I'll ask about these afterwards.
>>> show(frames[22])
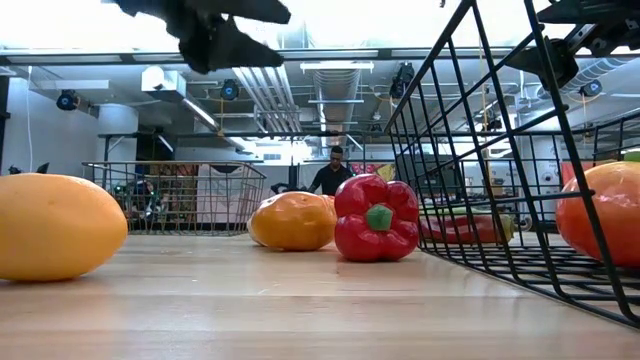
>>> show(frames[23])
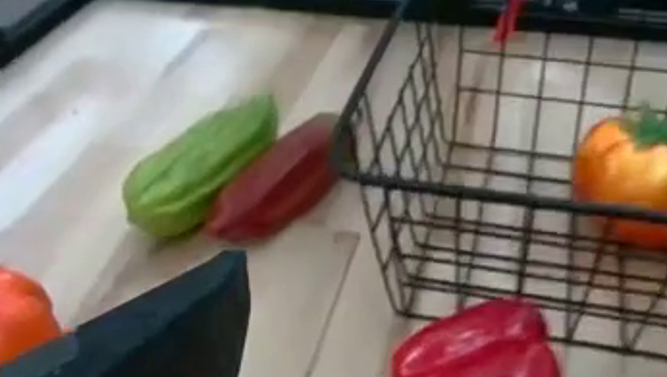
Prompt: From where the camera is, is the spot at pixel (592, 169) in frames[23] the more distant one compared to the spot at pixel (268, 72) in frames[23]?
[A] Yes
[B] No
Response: [B]

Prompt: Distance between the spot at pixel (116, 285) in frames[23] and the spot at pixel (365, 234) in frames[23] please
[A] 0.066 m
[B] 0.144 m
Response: [B]

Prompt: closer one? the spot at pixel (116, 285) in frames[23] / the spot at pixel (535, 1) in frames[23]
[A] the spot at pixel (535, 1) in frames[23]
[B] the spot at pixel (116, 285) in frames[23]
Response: [B]

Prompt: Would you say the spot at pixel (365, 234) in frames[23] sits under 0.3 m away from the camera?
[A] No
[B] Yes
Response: [A]

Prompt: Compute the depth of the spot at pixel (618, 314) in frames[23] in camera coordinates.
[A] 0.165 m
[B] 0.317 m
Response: [B]

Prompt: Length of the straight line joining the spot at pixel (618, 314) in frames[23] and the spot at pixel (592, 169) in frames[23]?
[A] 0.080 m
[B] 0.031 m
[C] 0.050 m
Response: [A]

